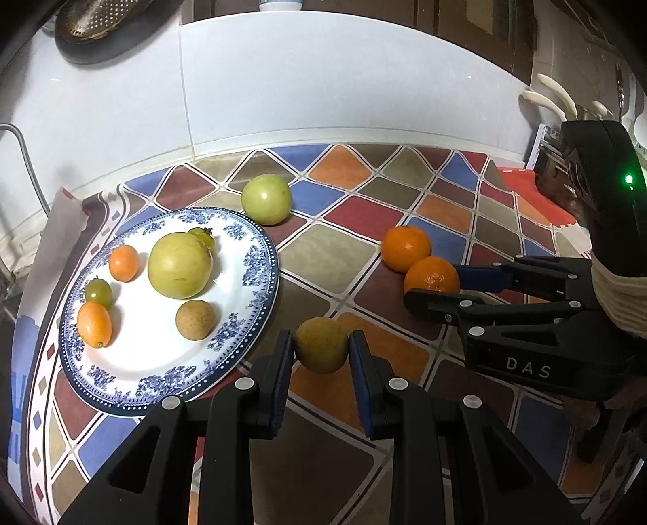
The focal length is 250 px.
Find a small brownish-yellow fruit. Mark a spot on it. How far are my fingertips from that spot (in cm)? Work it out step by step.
Where the fingertips would meet: at (320, 339), depth: about 13.1 cm
Small brownish-yellow fruit: at (321, 341), depth: about 11.0 cm
Ahead = object depth - fingertip depth = 11.0 - 13.1 = -2.1 cm
Right of the fingertips: about 0.1 cm
Down from the fingertips: about -0.4 cm
Total distance = sqrt(ahead^2 + right^2 + down^2) = sqrt((-2.1)^2 + 0.1^2 + (-0.4)^2) = 2.1 cm
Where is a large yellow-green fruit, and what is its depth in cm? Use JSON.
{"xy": [179, 264], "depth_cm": 14.6}
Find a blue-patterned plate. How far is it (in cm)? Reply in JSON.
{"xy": [258, 282], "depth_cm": 17.2}
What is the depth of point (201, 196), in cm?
28.7
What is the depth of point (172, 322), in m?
0.155
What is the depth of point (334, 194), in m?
0.289
